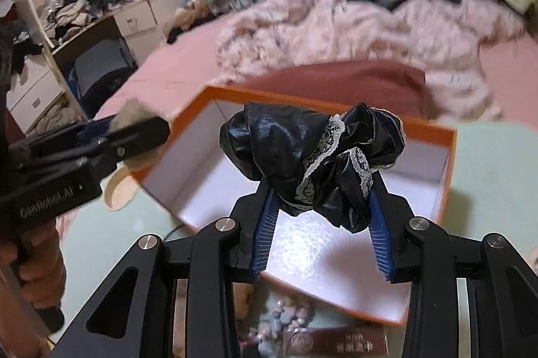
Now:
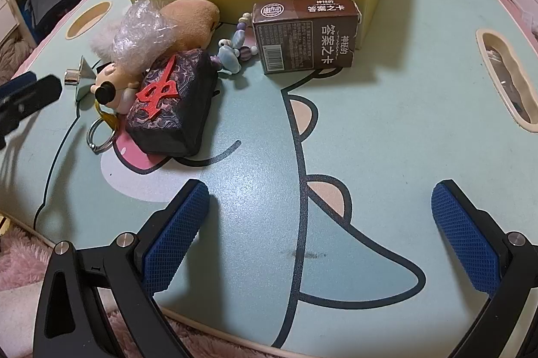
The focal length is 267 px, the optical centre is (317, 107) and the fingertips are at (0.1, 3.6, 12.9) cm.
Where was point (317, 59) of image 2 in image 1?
[351, 351]
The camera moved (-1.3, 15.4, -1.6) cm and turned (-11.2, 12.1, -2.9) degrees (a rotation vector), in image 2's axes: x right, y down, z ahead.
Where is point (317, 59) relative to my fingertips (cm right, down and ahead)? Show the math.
Match in image 1: (351, 351)
Lens distortion: too large to triangulate
Depth by eye ≈ 15.3 cm
Right of the camera = (x − centre x) × depth ÷ focal length = (317 − 317) × 15.3 ÷ 267 = 0.0 cm
Down from the camera = (y − centre y) × depth ÷ focal length = (59 − 107) × 15.3 ÷ 267 = -2.8 cm
Offset = (right, down, depth) − fingertips = (0.0, -2.8, 15.3) − (0.1, 3.6, 12.9) = (-0.1, -6.4, 2.4) cm
Between the fingers? no
